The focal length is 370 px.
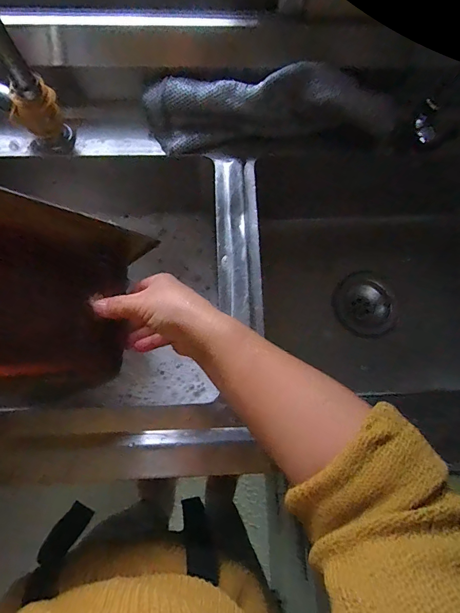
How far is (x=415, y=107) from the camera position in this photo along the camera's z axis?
0.476 m

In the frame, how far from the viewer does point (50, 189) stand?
1.773ft

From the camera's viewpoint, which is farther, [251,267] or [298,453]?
[251,267]

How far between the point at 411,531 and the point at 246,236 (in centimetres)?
32.5

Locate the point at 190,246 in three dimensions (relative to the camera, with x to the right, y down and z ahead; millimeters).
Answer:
(-65, -99, 602)

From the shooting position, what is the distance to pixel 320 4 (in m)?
0.422

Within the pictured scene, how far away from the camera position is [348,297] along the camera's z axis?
62.7 centimetres

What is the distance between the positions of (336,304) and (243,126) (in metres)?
0.321

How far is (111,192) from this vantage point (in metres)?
0.578

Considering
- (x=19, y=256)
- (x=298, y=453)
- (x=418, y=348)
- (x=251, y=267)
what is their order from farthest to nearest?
(x=418, y=348) > (x=251, y=267) > (x=19, y=256) > (x=298, y=453)

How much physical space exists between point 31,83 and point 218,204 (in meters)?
0.235

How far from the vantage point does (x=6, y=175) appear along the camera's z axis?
1.630 feet

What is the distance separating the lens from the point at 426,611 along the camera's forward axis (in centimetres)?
17.3

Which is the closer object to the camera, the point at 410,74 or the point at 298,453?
the point at 298,453

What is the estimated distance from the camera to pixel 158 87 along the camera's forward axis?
1.447 feet

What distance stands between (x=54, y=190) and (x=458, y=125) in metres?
0.581

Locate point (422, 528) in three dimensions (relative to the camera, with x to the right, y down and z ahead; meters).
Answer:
(0.110, 0.126, 0.209)

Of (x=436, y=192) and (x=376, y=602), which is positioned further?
(x=436, y=192)

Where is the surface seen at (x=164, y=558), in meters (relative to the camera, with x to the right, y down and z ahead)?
(-0.067, 0.257, 0.374)

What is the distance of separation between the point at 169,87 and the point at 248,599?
57.2cm

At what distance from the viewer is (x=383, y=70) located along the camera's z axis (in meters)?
0.470

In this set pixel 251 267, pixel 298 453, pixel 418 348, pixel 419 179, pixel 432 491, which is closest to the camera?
pixel 432 491

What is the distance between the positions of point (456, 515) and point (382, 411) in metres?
0.069
